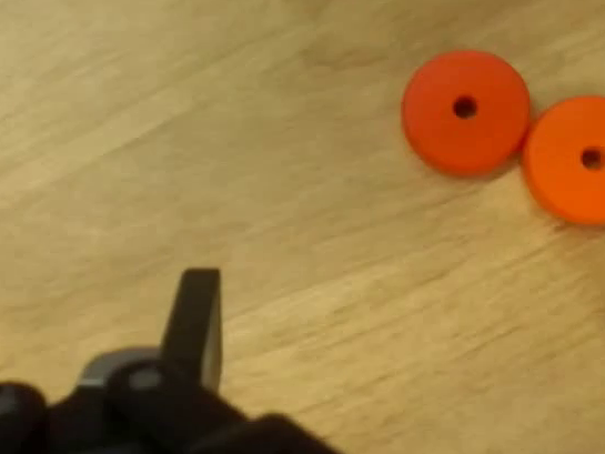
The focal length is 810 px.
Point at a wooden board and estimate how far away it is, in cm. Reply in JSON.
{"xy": [1, 42], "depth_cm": 26.7}
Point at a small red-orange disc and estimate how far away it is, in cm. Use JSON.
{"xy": [465, 109], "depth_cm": 24.1}
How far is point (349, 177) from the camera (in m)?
0.247
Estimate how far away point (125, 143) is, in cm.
25.7
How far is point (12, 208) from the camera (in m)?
0.259
